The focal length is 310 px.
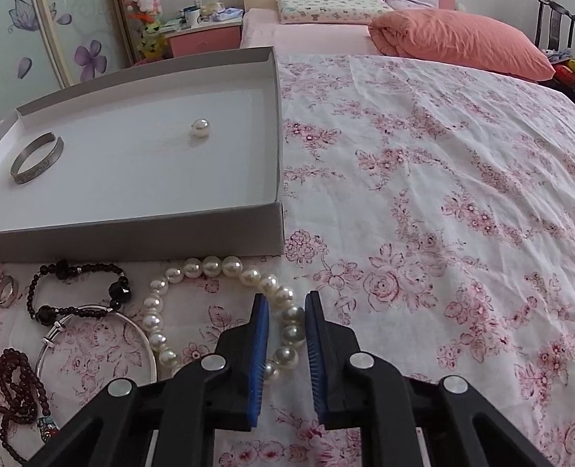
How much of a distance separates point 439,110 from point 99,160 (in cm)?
28.4

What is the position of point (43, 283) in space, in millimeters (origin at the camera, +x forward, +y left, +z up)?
(136, 142, -30)

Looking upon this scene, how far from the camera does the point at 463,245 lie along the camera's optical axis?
144 mm

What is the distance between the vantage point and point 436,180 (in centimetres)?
17.4

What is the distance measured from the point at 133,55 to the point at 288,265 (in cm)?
235.0

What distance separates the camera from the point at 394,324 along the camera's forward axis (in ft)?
0.40

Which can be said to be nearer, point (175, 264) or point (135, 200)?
point (175, 264)

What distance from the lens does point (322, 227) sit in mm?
156

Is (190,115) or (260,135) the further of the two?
(190,115)

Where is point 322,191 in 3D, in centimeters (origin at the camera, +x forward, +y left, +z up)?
(17.2, -2.0, 2.4)

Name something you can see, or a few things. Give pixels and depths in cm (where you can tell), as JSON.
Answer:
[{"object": "silver cuff", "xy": [36, 157]}, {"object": "grey tray", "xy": [113, 242], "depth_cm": 12.7}, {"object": "black bead bracelet", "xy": [80, 289]}, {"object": "pearl earring", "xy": [201, 128], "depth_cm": 20.5}, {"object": "thin silver bangle", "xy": [98, 342]}, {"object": "white pearl bracelet", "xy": [208, 301]}]

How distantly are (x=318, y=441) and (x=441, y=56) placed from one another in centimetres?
109.9

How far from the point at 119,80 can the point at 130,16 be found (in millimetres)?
1911

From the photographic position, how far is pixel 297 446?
93 millimetres

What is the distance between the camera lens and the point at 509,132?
0.21m

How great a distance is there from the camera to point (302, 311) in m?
0.12

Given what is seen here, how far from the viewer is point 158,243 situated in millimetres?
131

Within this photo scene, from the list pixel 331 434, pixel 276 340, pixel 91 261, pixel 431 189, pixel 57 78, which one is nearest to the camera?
pixel 331 434
